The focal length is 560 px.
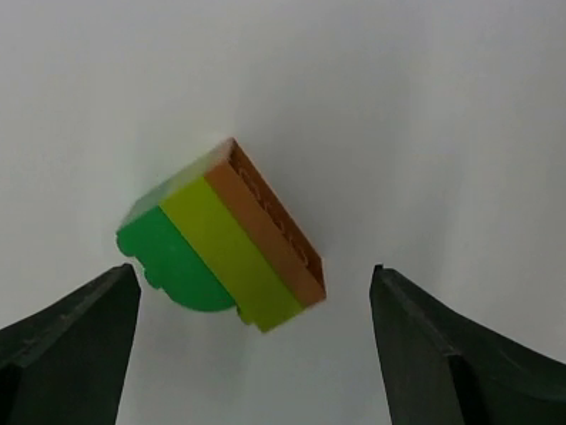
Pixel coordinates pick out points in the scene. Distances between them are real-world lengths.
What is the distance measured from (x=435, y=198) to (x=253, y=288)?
0.081m

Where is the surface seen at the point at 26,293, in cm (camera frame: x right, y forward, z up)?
(-11.0, 23.8, -3.5)

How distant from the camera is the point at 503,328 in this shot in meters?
0.243

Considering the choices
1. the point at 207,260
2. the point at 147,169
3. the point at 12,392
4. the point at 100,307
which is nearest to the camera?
the point at 12,392

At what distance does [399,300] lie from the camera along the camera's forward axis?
0.119 m

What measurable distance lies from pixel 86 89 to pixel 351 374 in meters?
0.165

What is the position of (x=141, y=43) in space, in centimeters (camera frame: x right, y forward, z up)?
(-5.0, 19.9, 6.0)

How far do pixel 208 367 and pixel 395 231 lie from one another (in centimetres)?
10.4

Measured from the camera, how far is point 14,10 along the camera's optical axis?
0.194 m

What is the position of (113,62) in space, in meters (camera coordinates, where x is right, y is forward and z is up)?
(-0.061, 0.201, 0.054)

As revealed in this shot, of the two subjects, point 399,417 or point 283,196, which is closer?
point 399,417

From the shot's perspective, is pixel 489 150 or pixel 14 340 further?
pixel 489 150

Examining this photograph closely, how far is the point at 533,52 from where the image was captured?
199 mm

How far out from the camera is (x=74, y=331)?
105mm

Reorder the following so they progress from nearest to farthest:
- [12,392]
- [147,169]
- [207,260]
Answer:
[12,392] < [207,260] < [147,169]

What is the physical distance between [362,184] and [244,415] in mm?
125

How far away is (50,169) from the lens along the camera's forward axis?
8.53 inches

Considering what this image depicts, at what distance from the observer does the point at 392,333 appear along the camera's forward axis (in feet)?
0.412

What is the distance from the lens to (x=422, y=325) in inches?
4.00

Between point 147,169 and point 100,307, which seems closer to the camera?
point 100,307

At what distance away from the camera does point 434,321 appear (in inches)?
4.06

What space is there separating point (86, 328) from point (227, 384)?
15.5 cm

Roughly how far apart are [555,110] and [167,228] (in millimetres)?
148
